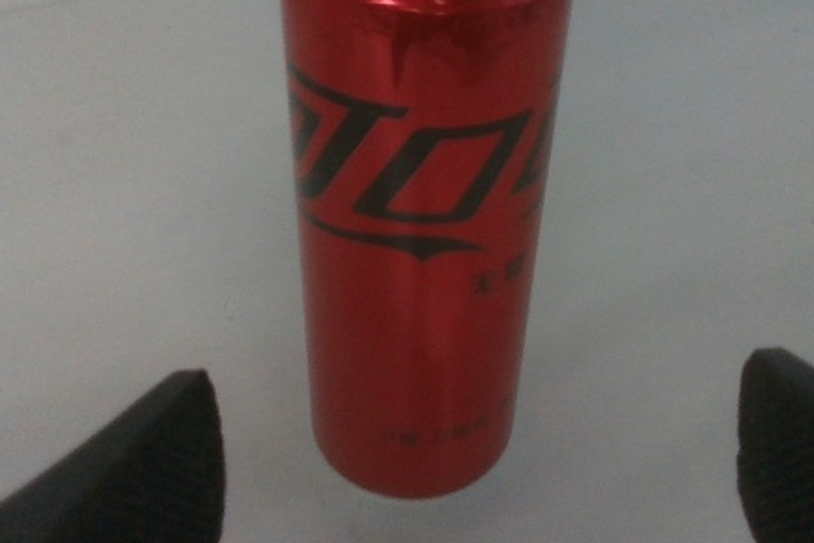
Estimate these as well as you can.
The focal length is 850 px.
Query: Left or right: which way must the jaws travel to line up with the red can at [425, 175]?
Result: That's left.
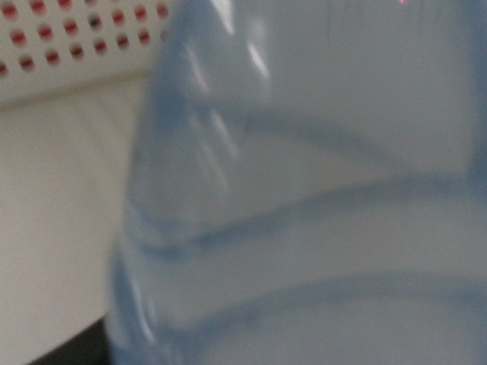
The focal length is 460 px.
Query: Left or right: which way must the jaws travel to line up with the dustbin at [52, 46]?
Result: That's left.
